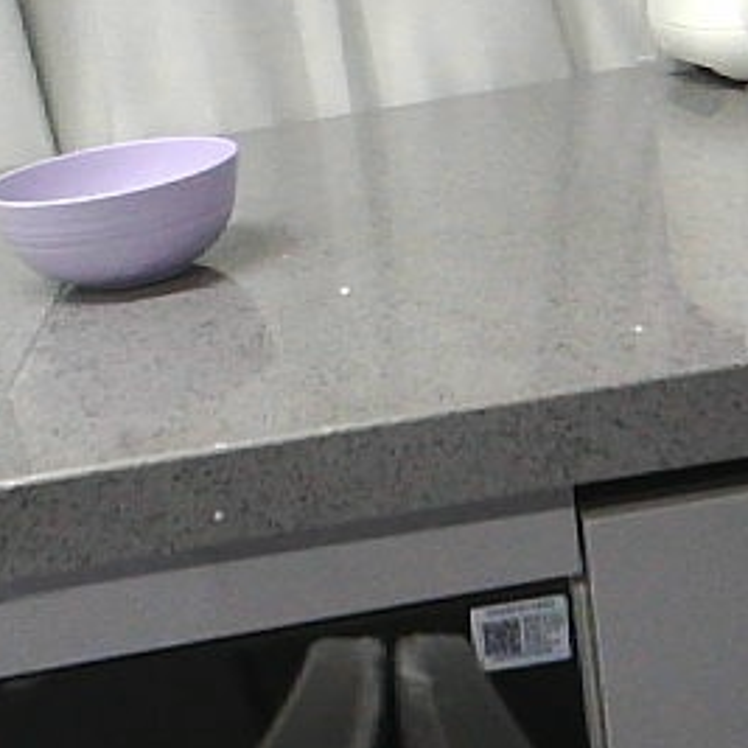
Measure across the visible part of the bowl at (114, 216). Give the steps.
Actual size ≈ 11.5 cm
Edge pixels: (4, 233), (234, 198)
Size in the image = √((234 - 4)² + (233 - 198)²) = 233 px
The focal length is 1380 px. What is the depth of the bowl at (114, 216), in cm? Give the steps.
Depth = focal length × actual size / size in the image = 1380 × 11.5 / 233 = 68.1 cm
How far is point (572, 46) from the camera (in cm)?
111.8
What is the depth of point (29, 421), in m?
0.56
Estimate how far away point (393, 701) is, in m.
0.10
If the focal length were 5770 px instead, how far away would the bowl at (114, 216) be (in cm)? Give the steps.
Depth = focal length × actual size / size in the image = 5770 × 11.5 / 233 = 284.8 cm
